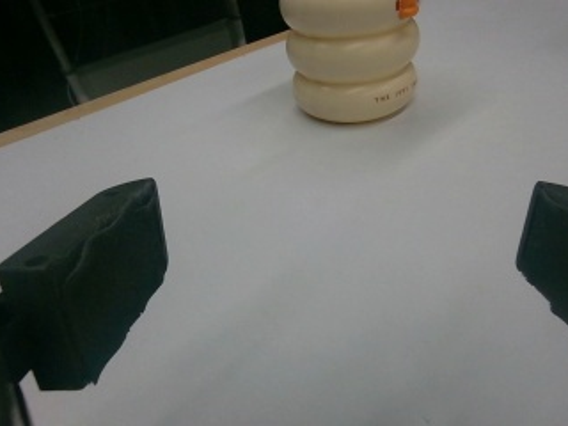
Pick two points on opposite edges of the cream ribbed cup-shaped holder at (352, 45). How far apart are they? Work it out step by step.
Actual size ≈ 9.1 cm
Opposite edges: (290, 61), (410, 61)
Size in pixels = 410 − 290 = 120 px
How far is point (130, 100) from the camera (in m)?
0.410
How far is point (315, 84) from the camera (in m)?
0.298
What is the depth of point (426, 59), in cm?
40.4
